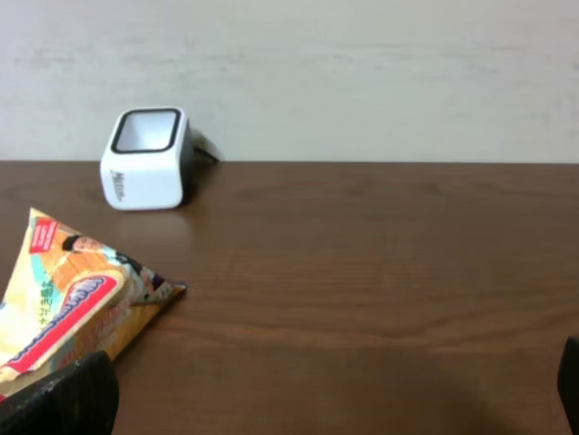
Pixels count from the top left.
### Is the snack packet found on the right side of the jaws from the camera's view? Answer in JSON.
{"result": false}

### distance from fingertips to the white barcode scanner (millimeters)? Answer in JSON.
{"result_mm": 431}

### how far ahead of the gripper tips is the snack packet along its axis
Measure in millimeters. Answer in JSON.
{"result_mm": 170}

